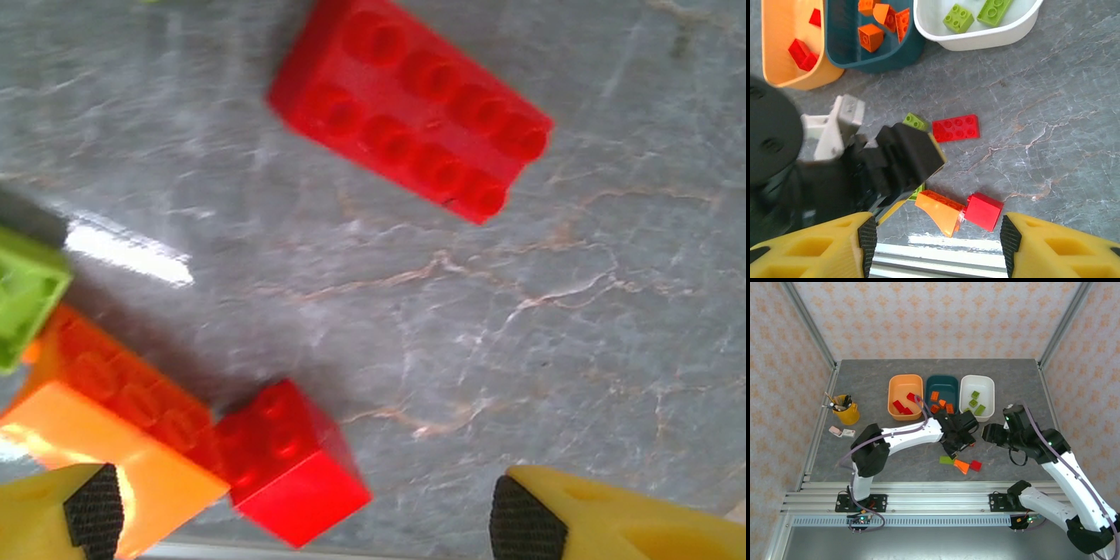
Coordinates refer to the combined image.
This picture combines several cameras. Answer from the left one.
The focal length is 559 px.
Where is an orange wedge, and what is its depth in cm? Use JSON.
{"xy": [108, 420], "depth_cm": 12.9}
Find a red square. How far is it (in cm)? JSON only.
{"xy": [285, 462], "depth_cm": 16.2}
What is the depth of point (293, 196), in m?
0.147
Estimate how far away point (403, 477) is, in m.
0.239
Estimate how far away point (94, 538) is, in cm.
8.4
